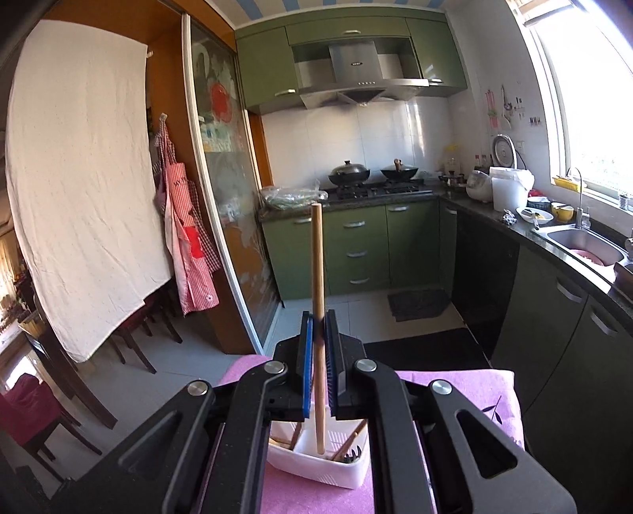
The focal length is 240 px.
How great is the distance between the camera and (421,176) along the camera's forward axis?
1906 mm

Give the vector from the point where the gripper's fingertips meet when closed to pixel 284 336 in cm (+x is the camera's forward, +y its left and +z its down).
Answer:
(153.5, 21.5, 50.0)

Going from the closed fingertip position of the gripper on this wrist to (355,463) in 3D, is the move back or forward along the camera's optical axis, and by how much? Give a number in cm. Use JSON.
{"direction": "forward", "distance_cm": 2.7}

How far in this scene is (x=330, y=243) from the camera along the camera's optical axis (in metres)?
1.720

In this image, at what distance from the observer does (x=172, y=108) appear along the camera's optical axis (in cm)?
91.3

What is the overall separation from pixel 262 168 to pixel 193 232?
3.369 ft

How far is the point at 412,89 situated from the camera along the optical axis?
53.63 inches

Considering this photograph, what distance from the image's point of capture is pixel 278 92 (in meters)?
1.442

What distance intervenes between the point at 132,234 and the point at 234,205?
0.637m

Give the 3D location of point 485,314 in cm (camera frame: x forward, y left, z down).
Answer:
(103.7, -90.6, 28.6)

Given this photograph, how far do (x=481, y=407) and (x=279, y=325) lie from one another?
1.616 meters

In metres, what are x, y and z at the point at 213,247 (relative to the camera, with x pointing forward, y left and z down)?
(1.165, 0.511, -0.067)

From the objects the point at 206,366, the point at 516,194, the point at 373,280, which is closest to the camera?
the point at 516,194

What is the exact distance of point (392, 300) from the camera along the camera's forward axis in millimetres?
1811

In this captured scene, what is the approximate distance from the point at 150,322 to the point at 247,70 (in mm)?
2453

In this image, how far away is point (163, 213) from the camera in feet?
3.477

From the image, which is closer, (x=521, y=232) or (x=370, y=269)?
(x=521, y=232)

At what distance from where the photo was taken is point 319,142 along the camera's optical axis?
191.0 cm

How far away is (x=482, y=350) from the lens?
106.1 cm

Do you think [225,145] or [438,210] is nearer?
[225,145]

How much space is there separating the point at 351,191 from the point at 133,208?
4.859 feet

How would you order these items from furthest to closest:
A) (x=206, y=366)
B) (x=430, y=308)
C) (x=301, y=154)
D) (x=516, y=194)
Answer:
(x=301, y=154)
(x=430, y=308)
(x=206, y=366)
(x=516, y=194)

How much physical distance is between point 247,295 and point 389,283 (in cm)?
105.9

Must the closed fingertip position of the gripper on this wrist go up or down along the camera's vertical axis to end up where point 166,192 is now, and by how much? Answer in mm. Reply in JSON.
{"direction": "up", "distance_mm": 379}

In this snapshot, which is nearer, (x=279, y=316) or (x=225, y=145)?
(x=225, y=145)

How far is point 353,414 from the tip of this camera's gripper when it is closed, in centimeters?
6.5

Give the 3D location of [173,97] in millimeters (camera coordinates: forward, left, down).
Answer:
(886, 726, -840)
